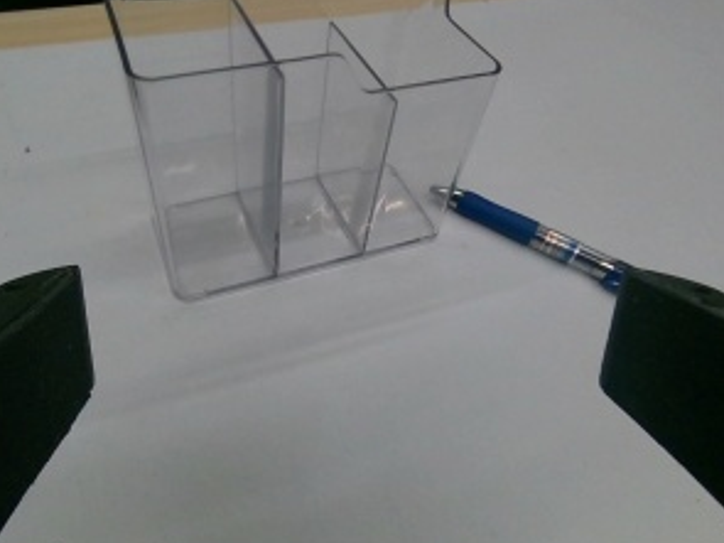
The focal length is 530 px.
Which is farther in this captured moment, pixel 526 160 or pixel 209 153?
pixel 526 160

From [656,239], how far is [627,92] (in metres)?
0.137

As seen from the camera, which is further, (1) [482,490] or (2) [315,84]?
(1) [482,490]

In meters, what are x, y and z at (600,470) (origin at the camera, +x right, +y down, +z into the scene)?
(0.085, 0.071, 0.197)

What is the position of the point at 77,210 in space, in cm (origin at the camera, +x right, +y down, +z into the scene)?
(-13.6, -2.9, 24.2)

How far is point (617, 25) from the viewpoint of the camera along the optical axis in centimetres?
43.0

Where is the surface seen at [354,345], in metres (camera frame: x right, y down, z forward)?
(-0.003, 0.030, 0.217)

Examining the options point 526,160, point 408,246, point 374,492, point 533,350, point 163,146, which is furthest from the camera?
point 526,160

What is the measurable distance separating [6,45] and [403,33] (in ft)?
0.986

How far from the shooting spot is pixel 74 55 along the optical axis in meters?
0.325

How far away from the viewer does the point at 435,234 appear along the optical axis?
261 millimetres

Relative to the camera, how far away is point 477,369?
0.217 m

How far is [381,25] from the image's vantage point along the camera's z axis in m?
0.237

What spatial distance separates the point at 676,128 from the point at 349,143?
0.253 m

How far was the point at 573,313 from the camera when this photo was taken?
0.243 meters

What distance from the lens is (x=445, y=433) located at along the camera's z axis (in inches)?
7.77

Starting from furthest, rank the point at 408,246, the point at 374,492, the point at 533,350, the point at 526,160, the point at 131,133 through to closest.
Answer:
the point at 526,160, the point at 131,133, the point at 408,246, the point at 533,350, the point at 374,492

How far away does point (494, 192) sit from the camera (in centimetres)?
28.9

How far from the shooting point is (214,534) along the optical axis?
0.537ft

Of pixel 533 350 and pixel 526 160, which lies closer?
pixel 533 350

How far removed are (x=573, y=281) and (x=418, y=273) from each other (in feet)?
0.236

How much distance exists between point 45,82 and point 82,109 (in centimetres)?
3.8

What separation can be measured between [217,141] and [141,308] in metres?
0.087
